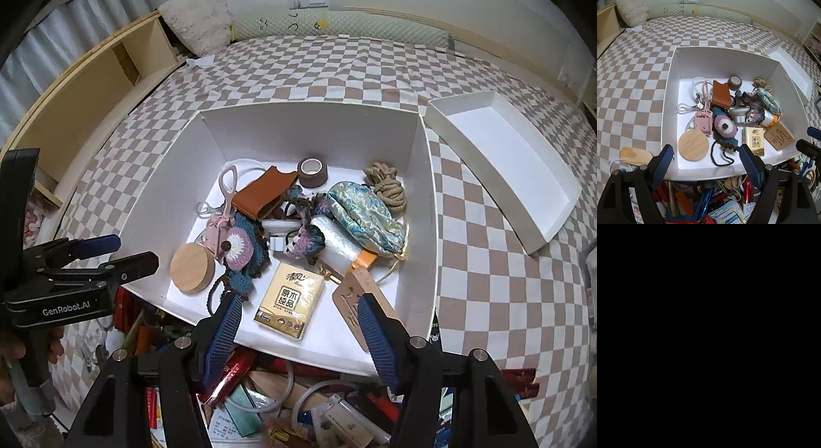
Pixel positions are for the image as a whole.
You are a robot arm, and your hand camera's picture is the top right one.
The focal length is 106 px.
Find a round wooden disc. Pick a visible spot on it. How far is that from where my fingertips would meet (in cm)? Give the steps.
Where the fingertips would meet: at (705, 145), depth: about 13.1 cm
Round wooden disc: at (694, 144), depth: about 22.1 cm
Ahead = object depth - fingertip depth = 22.1 - 13.1 = 9.0 cm
Right of the fingertips: about -2.4 cm
Down from the fingertips: about 2.3 cm
Distance = sqrt(ahead^2 + right^2 + down^2) = sqrt(9.0^2 + (-2.4)^2 + 2.3^2) = 9.6 cm
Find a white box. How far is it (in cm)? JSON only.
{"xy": [670, 103], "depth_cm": 18.4}
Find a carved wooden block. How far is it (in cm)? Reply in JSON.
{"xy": [779, 135], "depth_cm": 22.7}
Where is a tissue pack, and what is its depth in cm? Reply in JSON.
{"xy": [754, 141], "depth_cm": 22.7}
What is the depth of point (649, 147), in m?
0.221
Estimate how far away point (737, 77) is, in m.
0.299
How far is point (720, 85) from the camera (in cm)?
28.4
